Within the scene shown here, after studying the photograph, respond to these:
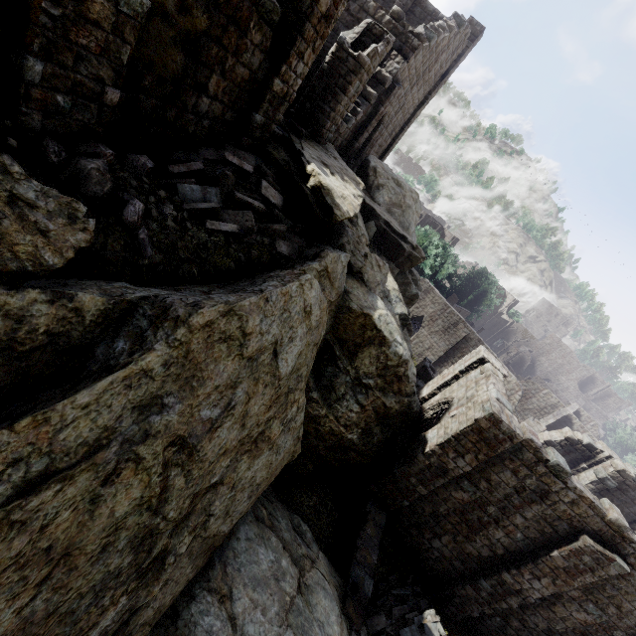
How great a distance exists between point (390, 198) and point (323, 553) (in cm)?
1775

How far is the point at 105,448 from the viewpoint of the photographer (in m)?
3.91

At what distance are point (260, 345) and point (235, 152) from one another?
584 centimetres

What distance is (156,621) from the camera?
20.0 feet

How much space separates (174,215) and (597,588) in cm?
1719

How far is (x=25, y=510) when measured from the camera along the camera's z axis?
10.6 ft

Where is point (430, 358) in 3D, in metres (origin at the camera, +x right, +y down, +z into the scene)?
(11.89, 4.24, 33.53)

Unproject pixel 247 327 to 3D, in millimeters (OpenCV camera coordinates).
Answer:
(-1182, 159, 5363)

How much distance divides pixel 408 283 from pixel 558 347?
75811mm

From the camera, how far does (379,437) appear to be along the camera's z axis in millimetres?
12312

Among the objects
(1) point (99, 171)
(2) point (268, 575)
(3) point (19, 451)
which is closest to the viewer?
(3) point (19, 451)

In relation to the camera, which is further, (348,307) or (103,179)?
(348,307)

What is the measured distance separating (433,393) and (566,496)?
244 inches

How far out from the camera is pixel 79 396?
3432 millimetres

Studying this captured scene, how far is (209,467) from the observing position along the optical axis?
5.68 meters

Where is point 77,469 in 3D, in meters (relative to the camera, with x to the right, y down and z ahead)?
(-2.75, 1.73, 3.63)

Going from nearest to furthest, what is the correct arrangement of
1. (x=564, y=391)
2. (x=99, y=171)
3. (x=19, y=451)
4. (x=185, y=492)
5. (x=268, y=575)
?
(x=19, y=451) → (x=99, y=171) → (x=185, y=492) → (x=268, y=575) → (x=564, y=391)

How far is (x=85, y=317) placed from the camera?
3883 millimetres

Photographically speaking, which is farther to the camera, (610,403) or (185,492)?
(610,403)

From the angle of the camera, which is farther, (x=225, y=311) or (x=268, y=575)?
(x=268, y=575)

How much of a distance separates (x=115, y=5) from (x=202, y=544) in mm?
9115

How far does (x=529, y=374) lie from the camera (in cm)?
7888

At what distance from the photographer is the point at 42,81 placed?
4.27m
